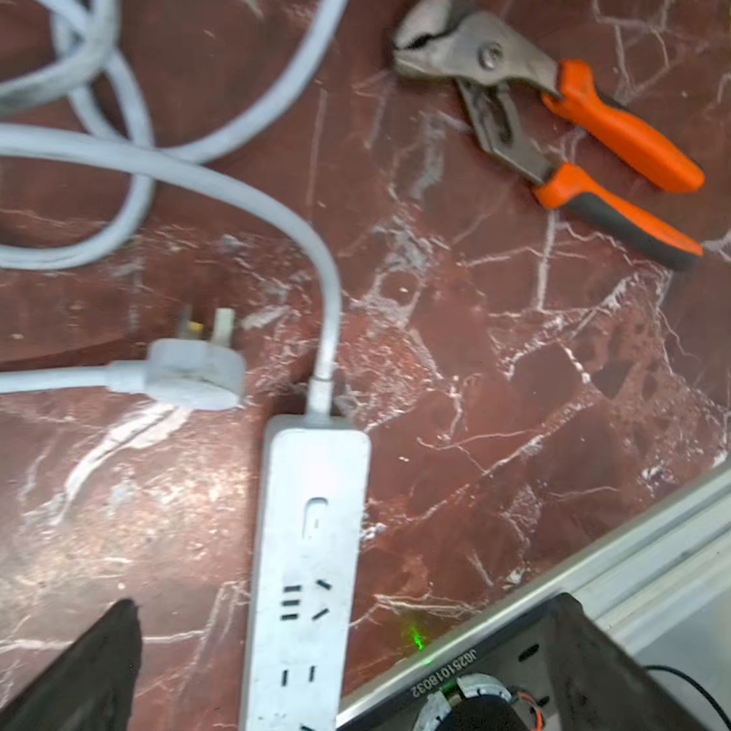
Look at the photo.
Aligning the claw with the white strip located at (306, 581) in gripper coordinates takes 1.6cm left and 7.8cm down.
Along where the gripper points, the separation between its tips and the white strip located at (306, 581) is 7.3cm.
